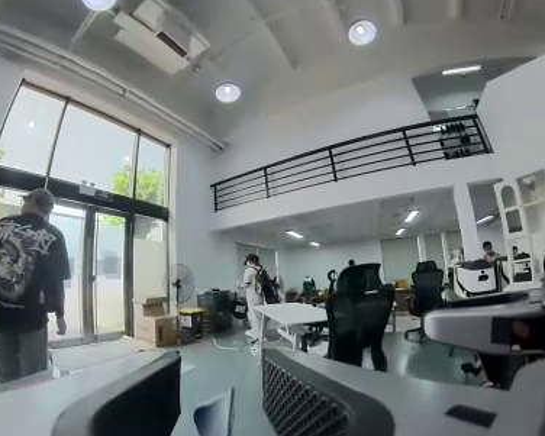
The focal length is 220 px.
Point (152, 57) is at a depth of 352 cm.
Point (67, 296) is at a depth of 247 cm.
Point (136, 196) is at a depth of 422 cm.
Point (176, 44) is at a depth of 303 cm.
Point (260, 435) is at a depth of 115 cm.
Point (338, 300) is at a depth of 135 cm.
